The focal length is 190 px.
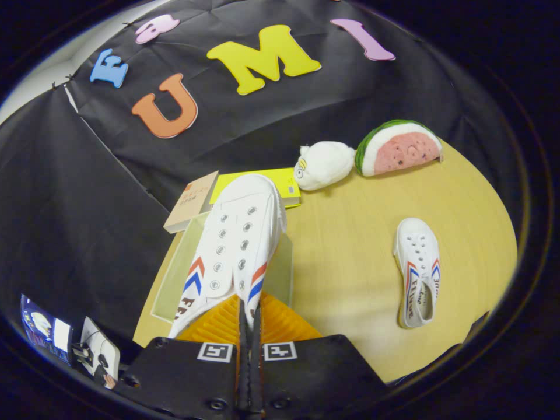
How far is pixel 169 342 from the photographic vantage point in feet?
0.171

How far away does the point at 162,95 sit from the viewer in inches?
21.38

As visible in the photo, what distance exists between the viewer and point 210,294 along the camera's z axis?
0.121m

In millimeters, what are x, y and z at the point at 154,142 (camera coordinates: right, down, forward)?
(-577, -383, 691)

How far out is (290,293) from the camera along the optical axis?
13.37 inches

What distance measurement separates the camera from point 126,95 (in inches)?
18.78

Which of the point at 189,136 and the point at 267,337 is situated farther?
the point at 189,136

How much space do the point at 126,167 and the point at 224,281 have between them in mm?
1042

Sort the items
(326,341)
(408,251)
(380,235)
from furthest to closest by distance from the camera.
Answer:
(380,235), (408,251), (326,341)

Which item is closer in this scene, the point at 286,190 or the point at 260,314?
the point at 260,314

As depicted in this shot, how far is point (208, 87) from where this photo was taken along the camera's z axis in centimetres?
55.5

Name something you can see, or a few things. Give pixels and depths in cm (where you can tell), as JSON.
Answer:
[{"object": "tan book", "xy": [191, 200], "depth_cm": 58.9}, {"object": "wooden table", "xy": [338, 268], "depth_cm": 35.4}, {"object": "white plush toy", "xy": [324, 164], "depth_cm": 50.1}, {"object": "white canvas shoe", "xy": [233, 245], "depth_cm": 14.4}, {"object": "clear storage box", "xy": [175, 274]}, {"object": "watermelon-slice plush", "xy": [399, 146], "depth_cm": 40.0}]

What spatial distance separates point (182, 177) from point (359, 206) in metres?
0.810

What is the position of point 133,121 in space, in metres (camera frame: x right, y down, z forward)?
(-0.669, -0.504, 0.590)

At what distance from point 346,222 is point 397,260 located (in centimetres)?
17.4

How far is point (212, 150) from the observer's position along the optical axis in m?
0.764

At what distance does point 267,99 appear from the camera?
61.5cm

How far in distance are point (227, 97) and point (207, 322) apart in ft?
2.627
